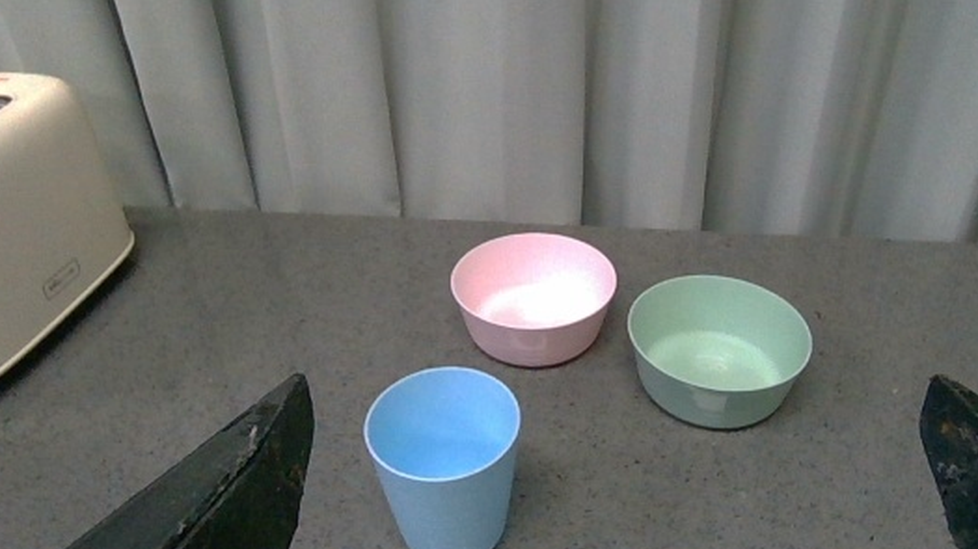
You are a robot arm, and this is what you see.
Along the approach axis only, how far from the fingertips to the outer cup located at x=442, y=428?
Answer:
8.8in.
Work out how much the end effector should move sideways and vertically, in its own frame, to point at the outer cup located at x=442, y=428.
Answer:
2.5in to the left, then 9.2in down.
